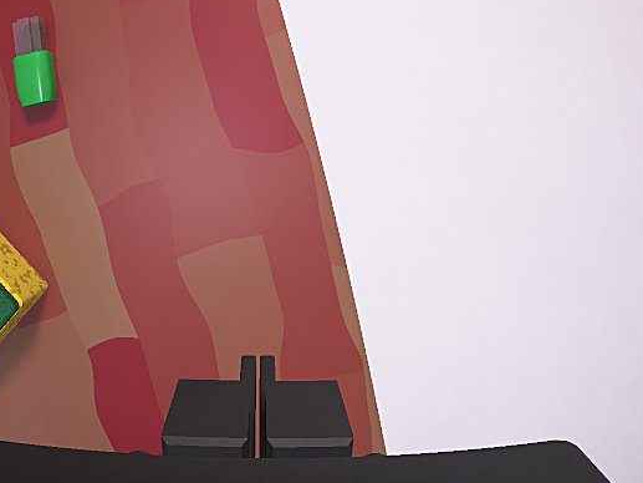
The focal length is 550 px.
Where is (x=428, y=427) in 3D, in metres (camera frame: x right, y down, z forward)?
(0.049, 0.083, 0.234)

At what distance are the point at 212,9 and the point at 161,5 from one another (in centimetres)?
2.0

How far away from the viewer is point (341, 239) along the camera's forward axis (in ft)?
0.703

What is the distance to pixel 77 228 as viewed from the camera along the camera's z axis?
0.204 meters

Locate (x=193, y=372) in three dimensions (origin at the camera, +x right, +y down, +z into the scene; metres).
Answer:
(-0.053, 0.055, 0.220)

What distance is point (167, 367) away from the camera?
21.8 cm

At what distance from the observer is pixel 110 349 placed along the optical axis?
0.705 ft

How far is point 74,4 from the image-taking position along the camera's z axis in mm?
187

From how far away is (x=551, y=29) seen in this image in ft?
0.672

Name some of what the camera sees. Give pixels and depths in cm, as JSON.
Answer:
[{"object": "plug", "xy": [34, 64], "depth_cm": 17.9}]

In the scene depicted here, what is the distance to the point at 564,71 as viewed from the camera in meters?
0.209

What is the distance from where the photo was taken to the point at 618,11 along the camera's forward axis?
0.206 metres
